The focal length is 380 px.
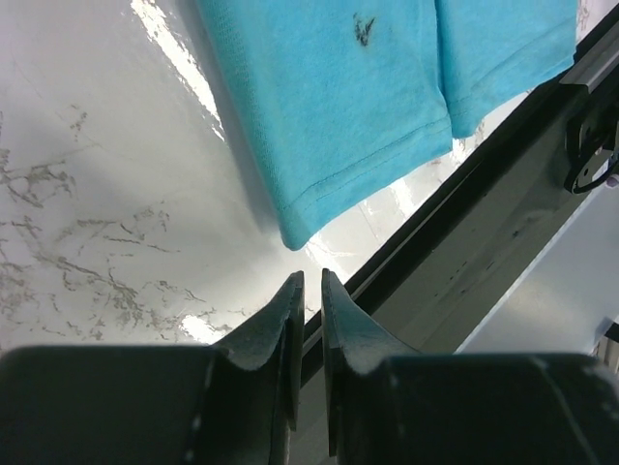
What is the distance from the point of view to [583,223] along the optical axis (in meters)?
0.358

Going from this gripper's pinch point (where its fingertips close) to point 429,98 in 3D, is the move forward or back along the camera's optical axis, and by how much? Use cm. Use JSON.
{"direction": "forward", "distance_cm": 2.4}

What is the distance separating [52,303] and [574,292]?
19.44 inches

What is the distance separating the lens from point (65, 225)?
0.115 m

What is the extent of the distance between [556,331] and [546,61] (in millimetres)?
354

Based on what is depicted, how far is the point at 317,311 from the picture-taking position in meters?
0.197

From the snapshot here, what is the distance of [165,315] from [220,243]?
0.035m

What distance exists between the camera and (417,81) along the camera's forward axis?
16.6 cm

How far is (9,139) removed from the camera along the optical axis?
0.327 ft

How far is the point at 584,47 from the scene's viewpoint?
0.842 ft

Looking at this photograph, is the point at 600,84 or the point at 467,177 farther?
the point at 600,84

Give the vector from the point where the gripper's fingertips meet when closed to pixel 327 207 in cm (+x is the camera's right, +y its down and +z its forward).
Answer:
(0.7, -3.0, 1.2)

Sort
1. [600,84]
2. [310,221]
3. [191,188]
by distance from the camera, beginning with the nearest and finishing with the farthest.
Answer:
1. [191,188]
2. [310,221]
3. [600,84]

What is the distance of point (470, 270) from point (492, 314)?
0.077 meters

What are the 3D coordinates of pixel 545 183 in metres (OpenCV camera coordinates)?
(0.172, -0.038, 0.281)

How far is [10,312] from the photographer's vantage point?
4.54 inches

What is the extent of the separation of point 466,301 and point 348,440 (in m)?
0.241

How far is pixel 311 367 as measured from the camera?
8.41 inches

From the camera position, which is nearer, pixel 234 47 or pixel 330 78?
pixel 234 47

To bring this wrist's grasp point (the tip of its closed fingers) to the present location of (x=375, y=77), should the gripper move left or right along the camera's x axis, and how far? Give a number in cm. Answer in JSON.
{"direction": "right", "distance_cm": 2.6}

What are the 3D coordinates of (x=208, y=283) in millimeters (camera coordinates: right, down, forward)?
(-43, 20, 152)

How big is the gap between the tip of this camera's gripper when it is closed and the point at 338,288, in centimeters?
2.6

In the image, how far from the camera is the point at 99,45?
103 mm

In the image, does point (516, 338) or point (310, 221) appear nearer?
point (310, 221)

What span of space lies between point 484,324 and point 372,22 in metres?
0.260

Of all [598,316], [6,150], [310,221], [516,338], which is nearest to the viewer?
[6,150]

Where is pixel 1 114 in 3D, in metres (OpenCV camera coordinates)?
(-0.081, -0.031, 0.097)
